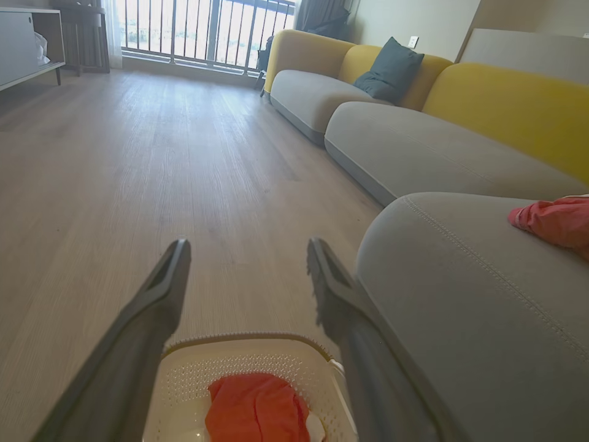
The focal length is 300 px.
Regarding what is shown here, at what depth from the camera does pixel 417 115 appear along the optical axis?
1521mm

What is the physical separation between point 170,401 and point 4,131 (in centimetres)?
154.0

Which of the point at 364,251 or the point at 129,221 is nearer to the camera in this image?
the point at 364,251

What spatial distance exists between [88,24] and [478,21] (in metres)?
3.068

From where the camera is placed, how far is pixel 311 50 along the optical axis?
2.633 m

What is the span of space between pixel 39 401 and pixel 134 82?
2765 mm

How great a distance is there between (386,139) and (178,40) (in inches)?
116.80

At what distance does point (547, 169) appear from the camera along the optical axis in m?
1.105

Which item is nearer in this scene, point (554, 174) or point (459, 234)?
point (459, 234)

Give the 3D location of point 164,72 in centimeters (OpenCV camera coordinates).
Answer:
(-141.0, -162.1, 308.4)

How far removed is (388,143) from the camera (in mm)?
1324

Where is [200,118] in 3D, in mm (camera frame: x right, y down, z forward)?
(-642, -708, 1991)

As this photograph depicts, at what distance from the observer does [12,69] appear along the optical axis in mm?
1283

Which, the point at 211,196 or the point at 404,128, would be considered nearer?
the point at 211,196

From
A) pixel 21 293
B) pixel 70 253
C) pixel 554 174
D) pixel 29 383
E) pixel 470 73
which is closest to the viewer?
pixel 29 383

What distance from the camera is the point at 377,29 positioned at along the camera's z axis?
2.858m

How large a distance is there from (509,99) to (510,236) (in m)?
1.231

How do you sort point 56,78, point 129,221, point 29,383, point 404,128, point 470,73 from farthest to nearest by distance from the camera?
point 56,78
point 470,73
point 404,128
point 129,221
point 29,383

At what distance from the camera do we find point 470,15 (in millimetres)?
2050

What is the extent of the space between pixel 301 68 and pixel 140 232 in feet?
7.755

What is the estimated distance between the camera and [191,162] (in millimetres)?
1374

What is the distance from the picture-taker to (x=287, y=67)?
2688 millimetres

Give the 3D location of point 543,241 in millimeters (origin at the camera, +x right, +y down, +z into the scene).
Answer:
(416, 34, 543)
